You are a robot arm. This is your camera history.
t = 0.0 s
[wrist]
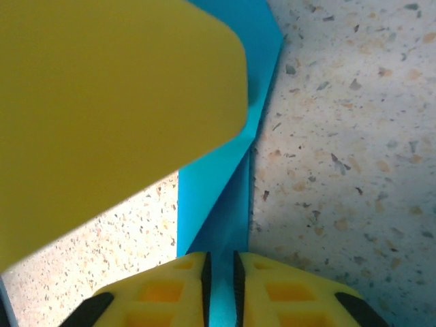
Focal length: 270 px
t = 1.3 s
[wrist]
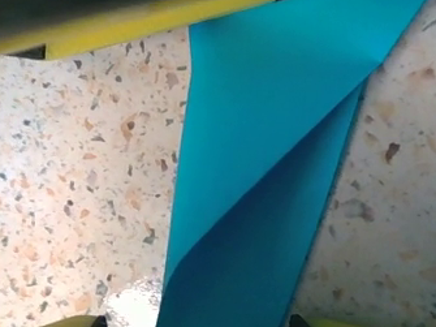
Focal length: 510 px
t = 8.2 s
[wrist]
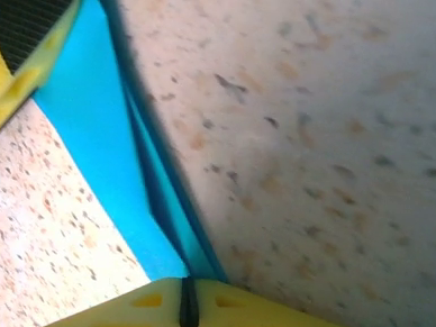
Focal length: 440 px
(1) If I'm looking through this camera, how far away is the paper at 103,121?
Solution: 9.6 cm.
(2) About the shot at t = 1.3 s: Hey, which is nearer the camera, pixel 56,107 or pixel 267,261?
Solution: Pixel 267,261.
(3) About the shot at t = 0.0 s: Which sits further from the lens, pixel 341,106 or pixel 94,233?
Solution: Pixel 94,233.
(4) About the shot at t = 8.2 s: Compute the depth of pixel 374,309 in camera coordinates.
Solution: 7.1 cm.
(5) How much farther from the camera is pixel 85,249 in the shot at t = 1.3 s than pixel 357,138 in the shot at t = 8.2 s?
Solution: 5.6 cm.
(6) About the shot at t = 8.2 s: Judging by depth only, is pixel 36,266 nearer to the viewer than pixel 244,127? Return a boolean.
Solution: False
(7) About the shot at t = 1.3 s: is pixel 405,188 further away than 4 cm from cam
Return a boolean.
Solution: True
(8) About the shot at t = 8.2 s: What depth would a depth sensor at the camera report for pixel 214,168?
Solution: 8.2 cm.
